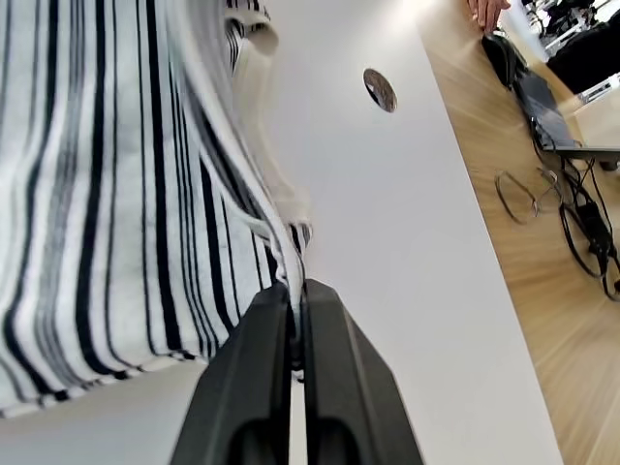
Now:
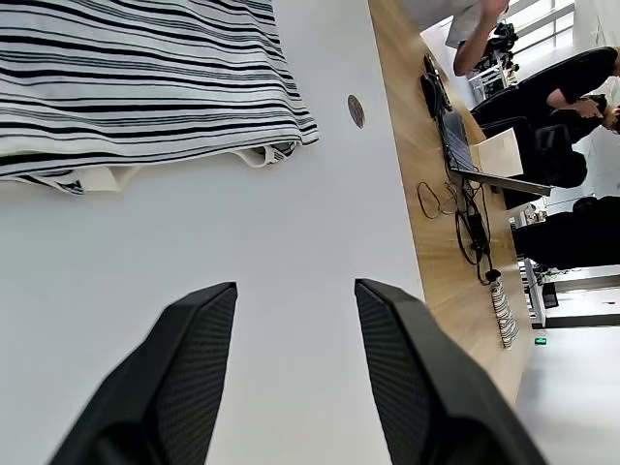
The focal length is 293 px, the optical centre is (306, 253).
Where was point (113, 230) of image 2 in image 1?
out of view
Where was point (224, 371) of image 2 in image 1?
on the gripper
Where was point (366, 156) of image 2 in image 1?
[404, 152]
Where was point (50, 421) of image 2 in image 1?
out of view
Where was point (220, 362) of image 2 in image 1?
on the gripper
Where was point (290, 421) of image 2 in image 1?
out of view
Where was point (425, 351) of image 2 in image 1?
on the gripper
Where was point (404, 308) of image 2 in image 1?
on the gripper
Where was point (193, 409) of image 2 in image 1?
on the gripper
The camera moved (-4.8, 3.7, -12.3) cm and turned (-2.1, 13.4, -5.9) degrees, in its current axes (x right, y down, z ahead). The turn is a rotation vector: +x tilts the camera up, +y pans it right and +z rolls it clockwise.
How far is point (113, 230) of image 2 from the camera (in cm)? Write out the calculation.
Match in image 1: out of view, so can't triangulate
Estimated depth ~ 16.8 cm
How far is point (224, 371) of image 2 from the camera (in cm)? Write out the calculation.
Match in image 1: it moves with the camera, so can't triangulate
Estimated depth ~ 9.1 cm
